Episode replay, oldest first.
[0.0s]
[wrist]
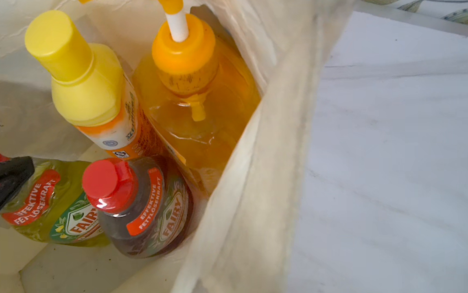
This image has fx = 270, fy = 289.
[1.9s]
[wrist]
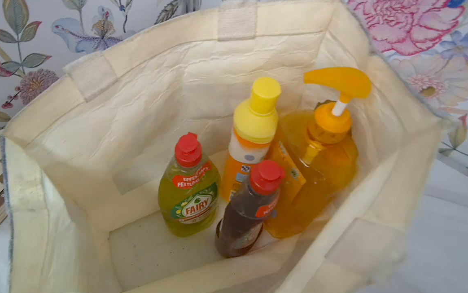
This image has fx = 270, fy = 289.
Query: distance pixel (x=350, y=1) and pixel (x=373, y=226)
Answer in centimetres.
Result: 45.8
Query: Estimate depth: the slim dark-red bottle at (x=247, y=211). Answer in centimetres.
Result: 29.9
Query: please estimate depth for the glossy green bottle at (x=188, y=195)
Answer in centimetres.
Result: 32.3
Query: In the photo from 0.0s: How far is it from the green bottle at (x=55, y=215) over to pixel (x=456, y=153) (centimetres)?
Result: 41.8
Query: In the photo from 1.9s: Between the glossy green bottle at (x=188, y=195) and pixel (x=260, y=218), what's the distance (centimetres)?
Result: 8.5
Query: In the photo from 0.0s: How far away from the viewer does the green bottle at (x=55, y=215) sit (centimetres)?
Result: 18.9
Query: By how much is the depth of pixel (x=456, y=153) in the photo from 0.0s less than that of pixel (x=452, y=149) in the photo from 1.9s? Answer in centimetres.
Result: 24.2
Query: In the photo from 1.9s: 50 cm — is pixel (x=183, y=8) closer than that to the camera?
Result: No
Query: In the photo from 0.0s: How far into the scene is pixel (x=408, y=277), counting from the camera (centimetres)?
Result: 31.8
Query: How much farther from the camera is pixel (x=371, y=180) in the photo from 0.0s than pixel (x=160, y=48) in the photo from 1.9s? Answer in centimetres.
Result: 8.3
